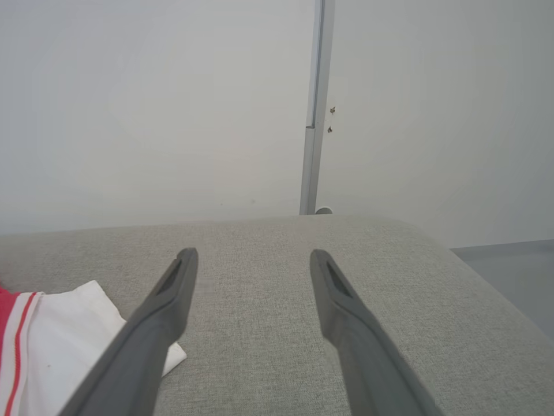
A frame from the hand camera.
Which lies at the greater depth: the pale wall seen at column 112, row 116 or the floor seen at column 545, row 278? The floor.
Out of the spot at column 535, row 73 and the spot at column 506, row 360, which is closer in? The spot at column 506, row 360.
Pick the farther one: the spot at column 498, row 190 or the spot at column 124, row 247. The spot at column 498, row 190.
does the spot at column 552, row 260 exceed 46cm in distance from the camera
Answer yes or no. Yes.
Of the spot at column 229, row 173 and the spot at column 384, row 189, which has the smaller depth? The spot at column 229, row 173.
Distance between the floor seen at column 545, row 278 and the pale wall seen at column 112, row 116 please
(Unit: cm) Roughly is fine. 139cm.
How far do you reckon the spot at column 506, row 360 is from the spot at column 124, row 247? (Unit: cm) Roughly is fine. 39cm.
